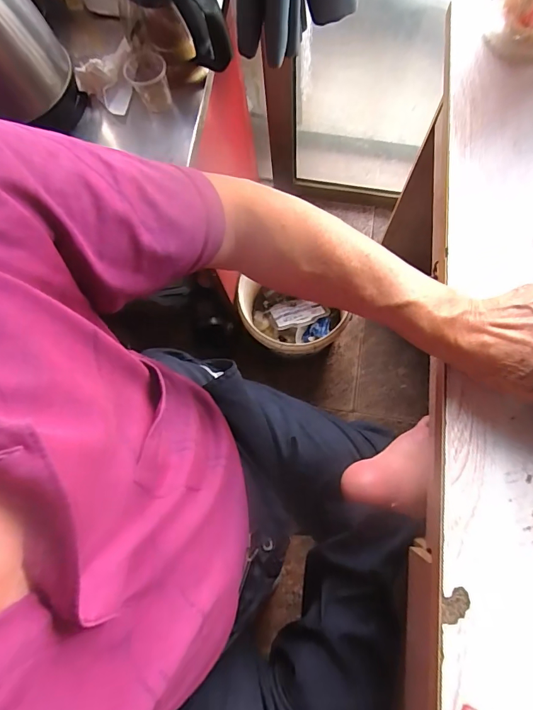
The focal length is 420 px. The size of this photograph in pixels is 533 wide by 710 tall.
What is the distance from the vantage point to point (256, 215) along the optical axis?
1.131 ft

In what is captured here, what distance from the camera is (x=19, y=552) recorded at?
0.204m

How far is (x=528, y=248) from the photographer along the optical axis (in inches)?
15.51

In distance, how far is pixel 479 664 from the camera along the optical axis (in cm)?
34.0

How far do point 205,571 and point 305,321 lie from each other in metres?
0.761

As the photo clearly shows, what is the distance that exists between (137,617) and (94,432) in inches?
4.74

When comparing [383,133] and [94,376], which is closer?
[94,376]

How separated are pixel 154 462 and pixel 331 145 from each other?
3.751ft

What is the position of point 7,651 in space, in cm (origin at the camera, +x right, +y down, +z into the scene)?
(-10.2, 11.5, 19.9)

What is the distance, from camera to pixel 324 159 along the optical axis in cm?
117.9

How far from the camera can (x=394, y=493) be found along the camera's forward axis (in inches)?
20.72

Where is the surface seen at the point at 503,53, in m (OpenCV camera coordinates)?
(0.278, -0.355, 0.425)

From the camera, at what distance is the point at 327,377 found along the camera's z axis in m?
1.146

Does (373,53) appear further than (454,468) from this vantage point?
Yes

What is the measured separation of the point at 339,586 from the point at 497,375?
32.8 cm

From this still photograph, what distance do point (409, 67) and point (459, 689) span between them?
1292 mm

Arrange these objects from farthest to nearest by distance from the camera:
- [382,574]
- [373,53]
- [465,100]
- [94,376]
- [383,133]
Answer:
[383,133], [373,53], [382,574], [465,100], [94,376]

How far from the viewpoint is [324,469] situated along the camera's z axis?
21.87 inches

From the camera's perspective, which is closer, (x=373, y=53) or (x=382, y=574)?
(x=382, y=574)

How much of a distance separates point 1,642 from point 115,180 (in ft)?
0.765

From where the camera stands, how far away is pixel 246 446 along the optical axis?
20.85 inches

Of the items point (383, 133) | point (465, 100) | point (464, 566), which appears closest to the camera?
point (464, 566)

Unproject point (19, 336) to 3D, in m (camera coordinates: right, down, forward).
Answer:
(-0.116, -0.012, 0.210)
